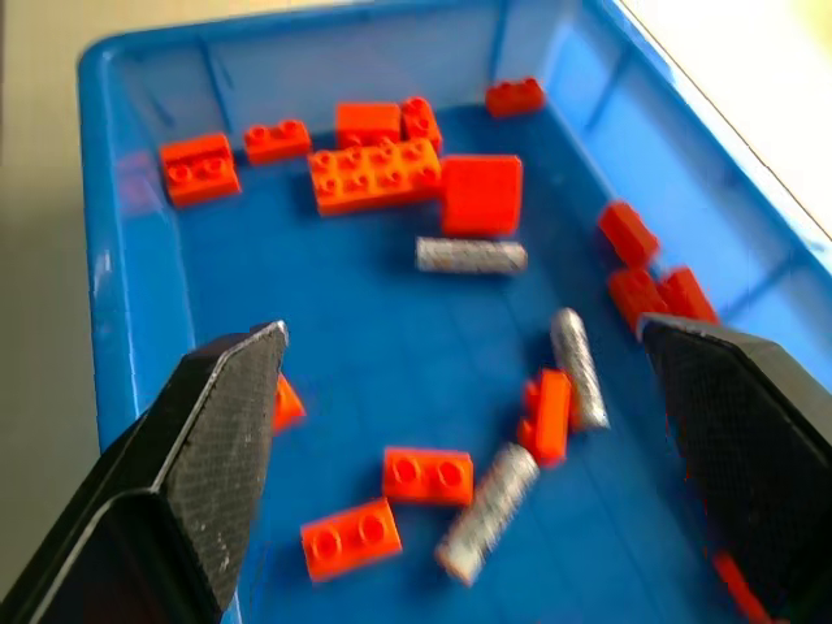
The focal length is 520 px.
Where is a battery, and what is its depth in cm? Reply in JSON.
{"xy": [475, 533], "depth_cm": 15.8}
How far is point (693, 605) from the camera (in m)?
0.162
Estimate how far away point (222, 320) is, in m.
0.205
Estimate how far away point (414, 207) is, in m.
0.238
